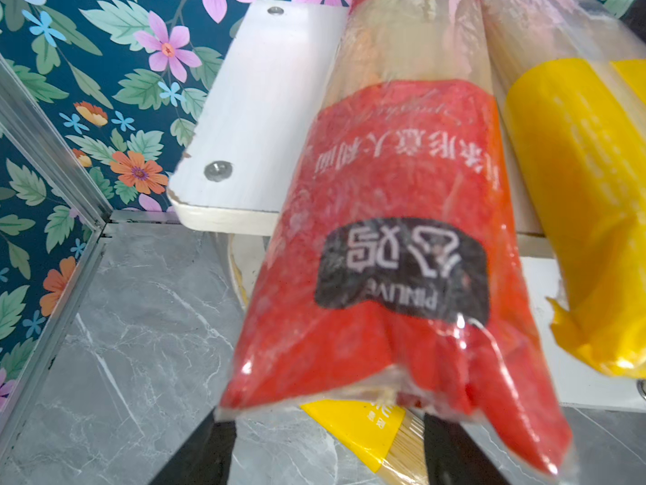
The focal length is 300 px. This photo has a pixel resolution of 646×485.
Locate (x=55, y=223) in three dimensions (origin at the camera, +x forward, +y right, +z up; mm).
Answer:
(512, -439, 29)

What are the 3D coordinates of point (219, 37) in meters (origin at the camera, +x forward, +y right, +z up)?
(0.359, -0.120, 0.222)

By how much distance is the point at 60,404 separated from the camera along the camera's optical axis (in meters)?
0.394

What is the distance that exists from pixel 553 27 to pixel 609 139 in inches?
3.66

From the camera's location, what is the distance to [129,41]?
1.196ft

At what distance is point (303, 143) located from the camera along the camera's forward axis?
14.4 centimetres

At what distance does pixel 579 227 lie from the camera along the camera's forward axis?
0.328 feet

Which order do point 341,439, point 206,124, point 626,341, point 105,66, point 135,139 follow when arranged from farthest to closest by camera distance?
point 135,139, point 105,66, point 341,439, point 206,124, point 626,341

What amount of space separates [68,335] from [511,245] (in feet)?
1.840

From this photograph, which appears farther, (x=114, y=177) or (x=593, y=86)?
(x=114, y=177)

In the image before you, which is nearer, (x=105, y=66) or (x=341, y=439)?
(x=341, y=439)

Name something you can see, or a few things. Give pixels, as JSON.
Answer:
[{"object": "red-ended bag", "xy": [398, 167]}]

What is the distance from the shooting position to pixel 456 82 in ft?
0.362

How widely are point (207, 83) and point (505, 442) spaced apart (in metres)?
0.452

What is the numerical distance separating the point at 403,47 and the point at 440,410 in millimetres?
125

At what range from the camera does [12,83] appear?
40.3 cm

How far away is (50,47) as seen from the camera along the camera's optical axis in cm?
37.3

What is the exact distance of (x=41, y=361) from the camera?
0.433m
